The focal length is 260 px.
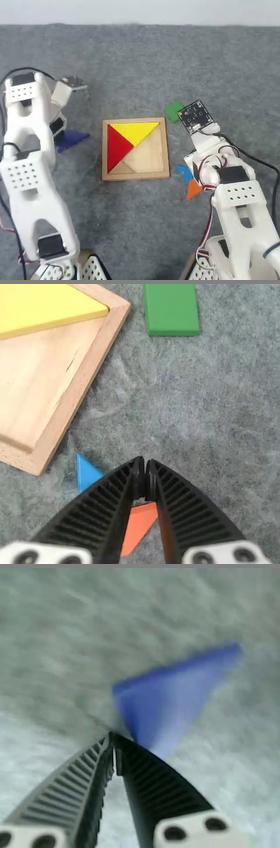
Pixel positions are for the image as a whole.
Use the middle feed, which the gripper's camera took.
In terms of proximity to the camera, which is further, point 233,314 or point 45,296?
point 233,314

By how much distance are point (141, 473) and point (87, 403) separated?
6.8 centimetres

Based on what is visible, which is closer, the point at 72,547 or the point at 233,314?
the point at 72,547

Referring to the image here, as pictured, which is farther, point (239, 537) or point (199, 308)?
point (199, 308)

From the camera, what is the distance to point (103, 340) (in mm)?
168

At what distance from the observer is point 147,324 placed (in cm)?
17.6

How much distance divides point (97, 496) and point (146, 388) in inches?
3.66

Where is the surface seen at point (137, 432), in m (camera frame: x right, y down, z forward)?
(-0.001, 0.006, 0.173)

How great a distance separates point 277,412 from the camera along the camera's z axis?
18.9cm

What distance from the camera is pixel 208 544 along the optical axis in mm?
79

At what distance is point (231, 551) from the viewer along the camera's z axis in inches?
2.88

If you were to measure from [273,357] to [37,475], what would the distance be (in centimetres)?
18.3

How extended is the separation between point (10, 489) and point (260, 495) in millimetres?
159

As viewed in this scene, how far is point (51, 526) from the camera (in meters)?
0.086

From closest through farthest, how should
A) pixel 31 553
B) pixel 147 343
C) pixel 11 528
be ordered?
pixel 31 553 → pixel 11 528 → pixel 147 343

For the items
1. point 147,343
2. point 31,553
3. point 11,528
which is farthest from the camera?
point 147,343

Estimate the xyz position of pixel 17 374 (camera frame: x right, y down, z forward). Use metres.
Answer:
(-0.074, -0.030, 0.165)

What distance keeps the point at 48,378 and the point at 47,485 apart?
65 mm

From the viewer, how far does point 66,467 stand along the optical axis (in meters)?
0.164

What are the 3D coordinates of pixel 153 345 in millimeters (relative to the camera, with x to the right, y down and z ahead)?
(9, -54, 181)

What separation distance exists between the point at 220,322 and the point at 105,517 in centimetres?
16.1

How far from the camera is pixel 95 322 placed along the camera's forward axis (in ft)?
0.568

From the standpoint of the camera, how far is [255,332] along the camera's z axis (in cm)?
19.4
